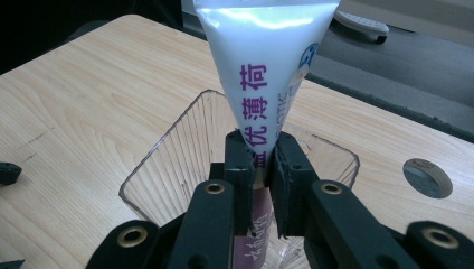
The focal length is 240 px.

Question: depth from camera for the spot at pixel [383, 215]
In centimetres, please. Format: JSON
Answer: {"answer_cm": 23.9}

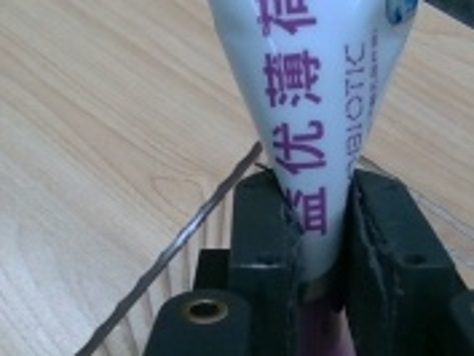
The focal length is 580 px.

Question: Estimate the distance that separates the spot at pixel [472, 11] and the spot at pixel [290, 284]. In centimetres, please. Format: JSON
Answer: {"answer_cm": 128.4}

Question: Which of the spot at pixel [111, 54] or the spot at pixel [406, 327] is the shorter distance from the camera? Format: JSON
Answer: {"answer": "spot at pixel [406, 327]"}

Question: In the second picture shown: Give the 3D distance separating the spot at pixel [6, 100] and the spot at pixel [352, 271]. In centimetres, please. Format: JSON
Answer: {"answer_cm": 21.9}

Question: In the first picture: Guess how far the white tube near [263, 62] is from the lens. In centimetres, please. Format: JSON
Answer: {"answer_cm": 6.6}

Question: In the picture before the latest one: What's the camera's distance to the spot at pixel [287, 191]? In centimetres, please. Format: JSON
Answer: {"answer_cm": 7.7}

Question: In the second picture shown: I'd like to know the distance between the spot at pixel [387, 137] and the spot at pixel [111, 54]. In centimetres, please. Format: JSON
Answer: {"answer_cm": 13.9}

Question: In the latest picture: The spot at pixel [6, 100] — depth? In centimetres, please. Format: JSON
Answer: {"answer_cm": 26.5}

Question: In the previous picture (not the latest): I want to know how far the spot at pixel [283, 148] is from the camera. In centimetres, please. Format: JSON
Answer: {"answer_cm": 8.8}

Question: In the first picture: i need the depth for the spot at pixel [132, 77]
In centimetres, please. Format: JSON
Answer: {"answer_cm": 35.6}

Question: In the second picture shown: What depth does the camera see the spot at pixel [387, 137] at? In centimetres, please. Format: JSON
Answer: {"answer_cm": 27.5}

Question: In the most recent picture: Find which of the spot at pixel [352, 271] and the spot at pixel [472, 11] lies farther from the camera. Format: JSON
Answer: {"answer": "spot at pixel [472, 11]"}

